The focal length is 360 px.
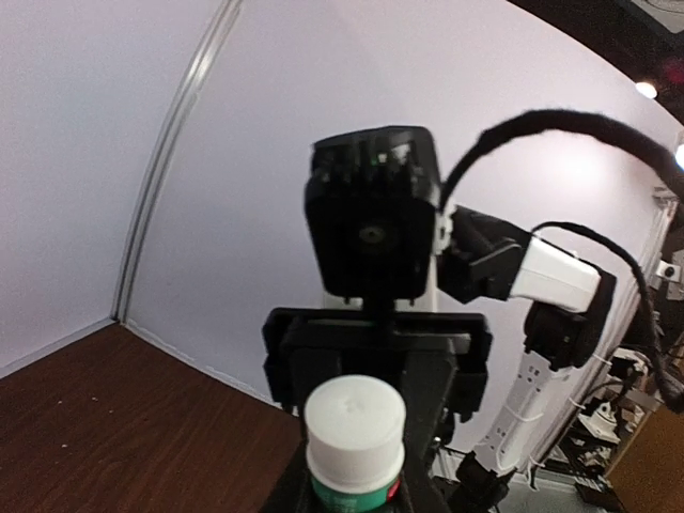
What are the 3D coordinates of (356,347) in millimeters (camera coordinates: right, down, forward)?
(2, 32, 138)

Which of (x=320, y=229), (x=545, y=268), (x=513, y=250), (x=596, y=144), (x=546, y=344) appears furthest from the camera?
(x=596, y=144)

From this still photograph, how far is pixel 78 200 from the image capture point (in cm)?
47.6

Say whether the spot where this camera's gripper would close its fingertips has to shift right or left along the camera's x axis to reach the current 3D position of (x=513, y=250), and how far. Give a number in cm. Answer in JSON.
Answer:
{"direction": "right", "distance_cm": 11.0}

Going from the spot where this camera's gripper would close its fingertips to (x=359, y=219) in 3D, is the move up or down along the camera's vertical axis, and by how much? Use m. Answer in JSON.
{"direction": "up", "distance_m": 0.066}

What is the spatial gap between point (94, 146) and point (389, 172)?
598 millimetres

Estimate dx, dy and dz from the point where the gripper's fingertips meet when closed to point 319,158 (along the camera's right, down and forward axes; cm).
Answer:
(-1.0, -8.3, 0.3)

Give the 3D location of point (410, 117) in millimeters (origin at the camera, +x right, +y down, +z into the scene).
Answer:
(110, -279, 624)

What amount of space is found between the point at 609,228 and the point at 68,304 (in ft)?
3.532

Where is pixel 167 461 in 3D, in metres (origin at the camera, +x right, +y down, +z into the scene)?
(-0.254, 0.267, 0.403)

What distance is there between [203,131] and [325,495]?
28.80 inches

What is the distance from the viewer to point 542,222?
62.8 cm

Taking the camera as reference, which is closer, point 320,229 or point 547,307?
point 320,229

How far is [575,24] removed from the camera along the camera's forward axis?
1.777 meters

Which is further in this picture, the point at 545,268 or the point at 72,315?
the point at 72,315

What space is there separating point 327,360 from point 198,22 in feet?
2.408

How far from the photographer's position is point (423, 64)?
607 millimetres

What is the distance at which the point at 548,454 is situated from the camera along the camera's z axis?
67.9 centimetres

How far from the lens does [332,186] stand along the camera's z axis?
0.294ft

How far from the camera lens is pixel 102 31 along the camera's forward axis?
0.358 meters

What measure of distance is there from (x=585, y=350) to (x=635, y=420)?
10.334 feet

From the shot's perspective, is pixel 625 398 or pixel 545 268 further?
pixel 625 398

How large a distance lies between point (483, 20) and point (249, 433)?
89.2 cm

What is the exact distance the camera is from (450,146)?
24.68 inches

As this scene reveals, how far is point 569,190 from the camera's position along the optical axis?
24.20 inches

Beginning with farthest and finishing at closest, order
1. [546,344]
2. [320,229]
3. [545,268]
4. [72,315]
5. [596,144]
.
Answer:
[596,144] > [72,315] > [546,344] > [545,268] > [320,229]

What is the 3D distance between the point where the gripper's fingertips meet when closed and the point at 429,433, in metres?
0.032
